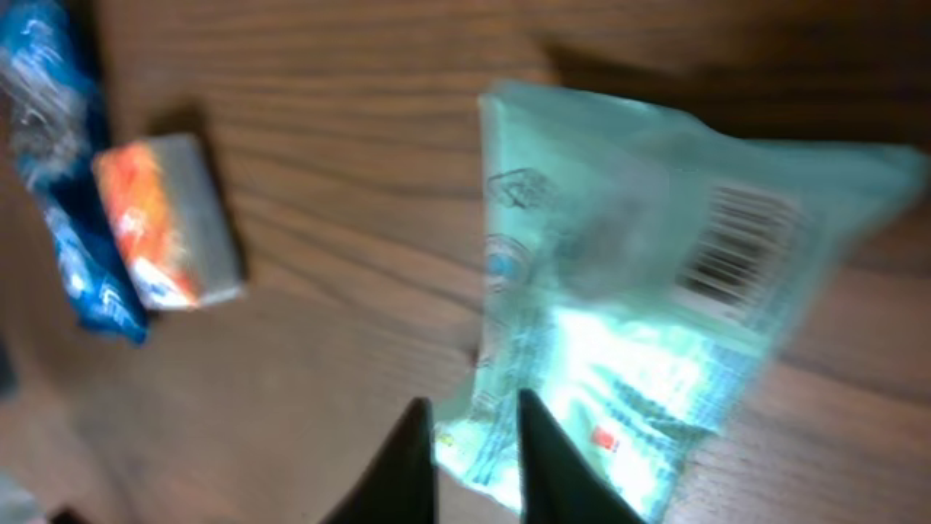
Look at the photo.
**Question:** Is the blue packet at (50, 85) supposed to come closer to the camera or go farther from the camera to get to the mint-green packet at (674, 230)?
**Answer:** closer

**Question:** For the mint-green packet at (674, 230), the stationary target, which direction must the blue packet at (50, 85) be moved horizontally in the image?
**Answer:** right

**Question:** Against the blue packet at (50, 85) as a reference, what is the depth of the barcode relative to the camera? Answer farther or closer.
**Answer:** closer

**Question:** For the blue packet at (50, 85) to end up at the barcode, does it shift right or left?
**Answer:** right

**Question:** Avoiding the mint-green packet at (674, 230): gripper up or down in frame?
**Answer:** down

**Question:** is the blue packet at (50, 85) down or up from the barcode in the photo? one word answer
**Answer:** up

